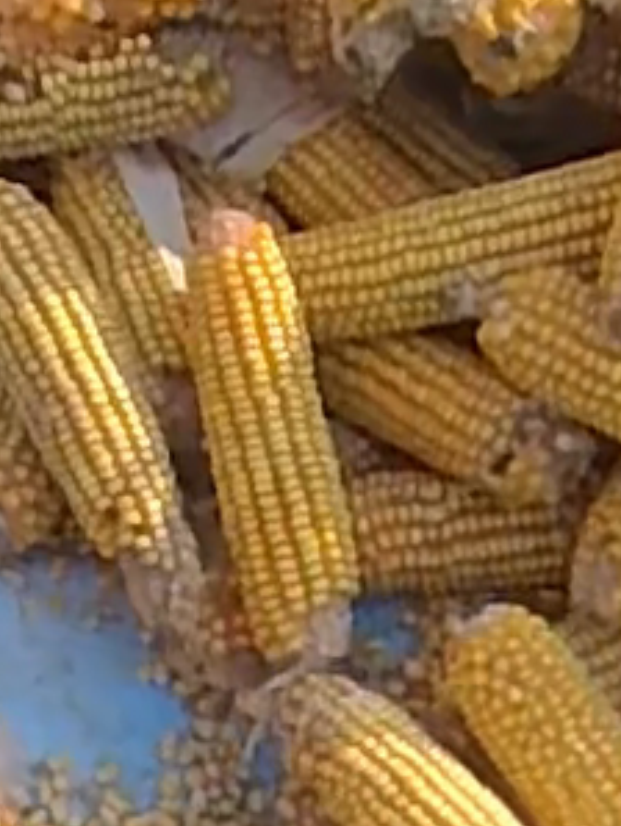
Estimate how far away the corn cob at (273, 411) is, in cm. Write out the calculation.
Opposite edges: (225, 208), (314, 660)
Physical size ≈ 16.3 cm
Size in the image = √((314 - 225)² + (660 - 208)²) = 461 px
Focal length ≈ 1710 px
Depth = focal length × physical size / size in the image = 1710 × 16.3 / 461 = 60.5 cm
